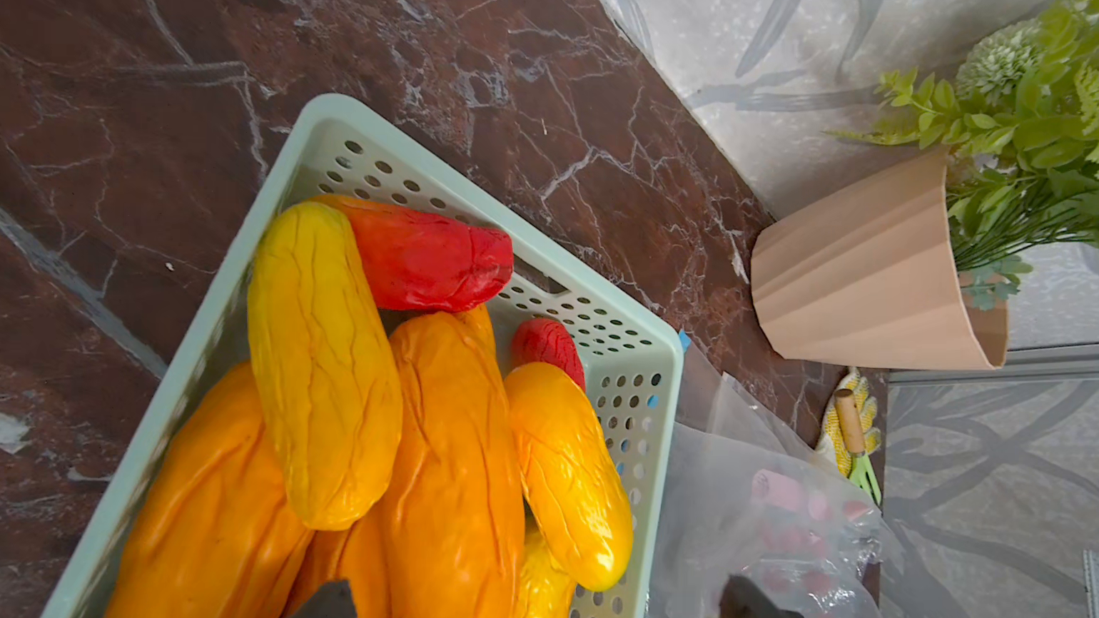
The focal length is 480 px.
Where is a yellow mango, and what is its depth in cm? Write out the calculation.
Pixel: (328, 383)
Edges: (286, 211), (360, 517)
Span in the image = sqrt((360 - 286)^2 + (517 - 211)^2) = 315 px
Actual span ≈ 11.3 cm
Distance from the camera = focal length * actual span / span in the image = 480 * 11.3 / 315 = 17.2 cm
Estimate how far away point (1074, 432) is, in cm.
64.6
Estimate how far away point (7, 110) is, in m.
0.201
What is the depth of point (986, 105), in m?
0.364
